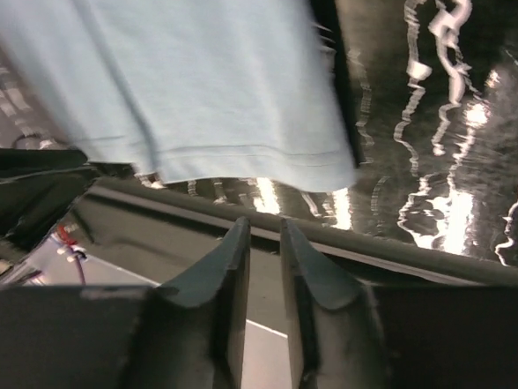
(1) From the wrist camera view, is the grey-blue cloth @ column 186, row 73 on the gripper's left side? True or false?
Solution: true
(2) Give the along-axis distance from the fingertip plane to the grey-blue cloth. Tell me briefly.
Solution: Around 8.8cm forward.
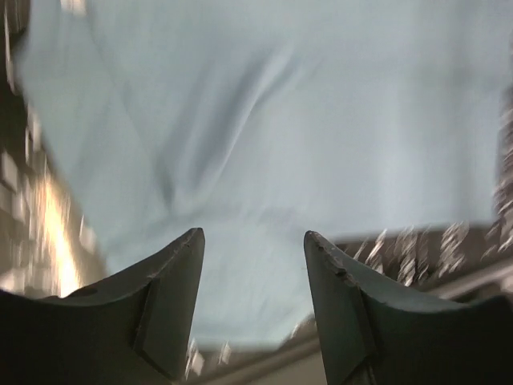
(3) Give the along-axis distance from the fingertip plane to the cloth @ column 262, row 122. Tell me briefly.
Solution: Around 21.5cm forward.
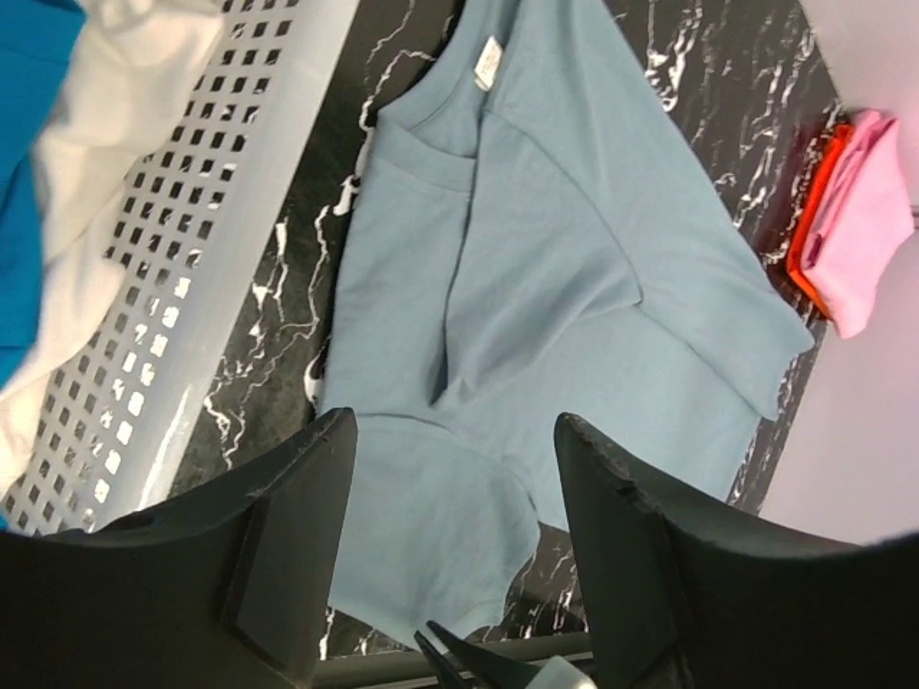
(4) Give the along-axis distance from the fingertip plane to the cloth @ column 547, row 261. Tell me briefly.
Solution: Around 23.6cm forward.
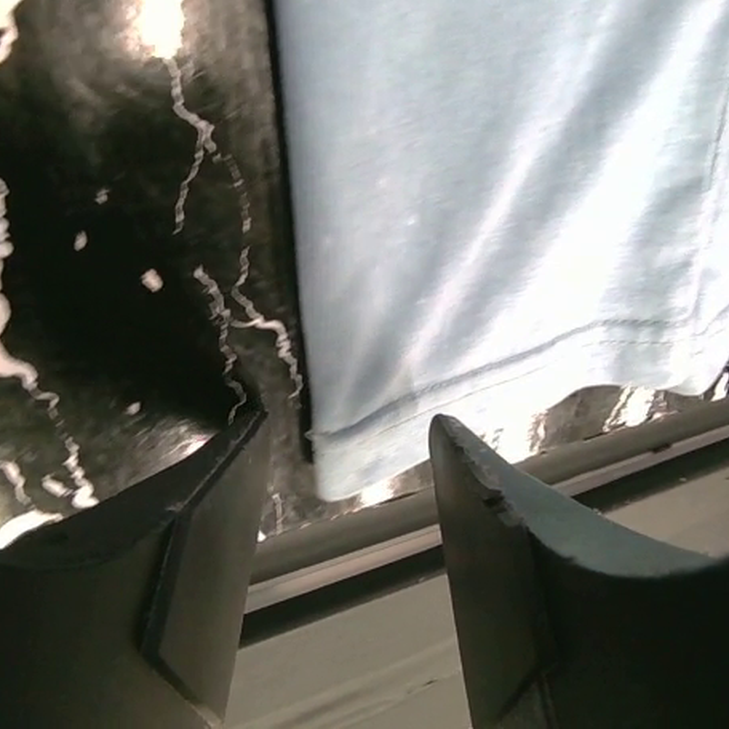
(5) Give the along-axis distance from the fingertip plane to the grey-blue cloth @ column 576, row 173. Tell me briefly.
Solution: Around 5.2cm forward.
